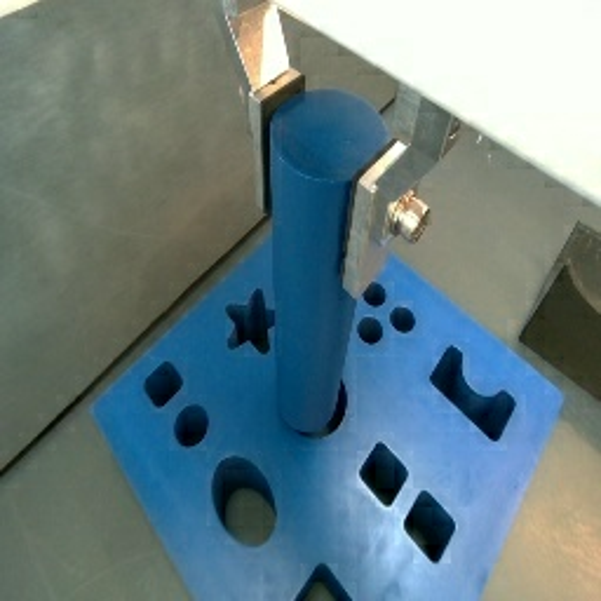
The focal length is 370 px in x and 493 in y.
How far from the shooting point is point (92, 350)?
300 millimetres

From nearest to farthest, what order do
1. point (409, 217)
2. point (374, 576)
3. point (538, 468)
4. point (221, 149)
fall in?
point (409, 217)
point (374, 576)
point (538, 468)
point (221, 149)

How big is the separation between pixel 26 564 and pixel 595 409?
434 mm

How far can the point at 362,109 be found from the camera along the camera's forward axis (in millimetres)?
133

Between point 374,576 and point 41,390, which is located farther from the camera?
point 41,390

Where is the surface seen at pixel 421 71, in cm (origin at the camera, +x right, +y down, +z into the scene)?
(2.8, -3.8, 7.9)

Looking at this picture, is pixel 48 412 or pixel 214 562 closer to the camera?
pixel 214 562

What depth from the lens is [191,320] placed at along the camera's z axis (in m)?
0.281

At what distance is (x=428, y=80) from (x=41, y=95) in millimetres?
309

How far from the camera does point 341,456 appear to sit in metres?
0.229

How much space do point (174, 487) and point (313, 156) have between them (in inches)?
6.96

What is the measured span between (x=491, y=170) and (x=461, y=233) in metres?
0.101

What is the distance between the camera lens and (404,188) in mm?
112

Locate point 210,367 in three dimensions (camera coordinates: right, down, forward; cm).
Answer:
(-5.9, 3.4, 26.1)

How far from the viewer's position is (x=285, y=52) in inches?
5.24

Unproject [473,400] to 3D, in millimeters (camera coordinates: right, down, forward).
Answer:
(124, 50, 253)

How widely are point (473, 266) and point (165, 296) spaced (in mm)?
298

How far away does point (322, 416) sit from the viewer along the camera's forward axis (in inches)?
8.18

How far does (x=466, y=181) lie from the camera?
1.401ft

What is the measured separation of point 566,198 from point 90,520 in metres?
0.520

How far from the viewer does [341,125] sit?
127 millimetres

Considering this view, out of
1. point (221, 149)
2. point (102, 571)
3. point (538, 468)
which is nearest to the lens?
point (102, 571)

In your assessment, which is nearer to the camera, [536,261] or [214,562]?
[214,562]
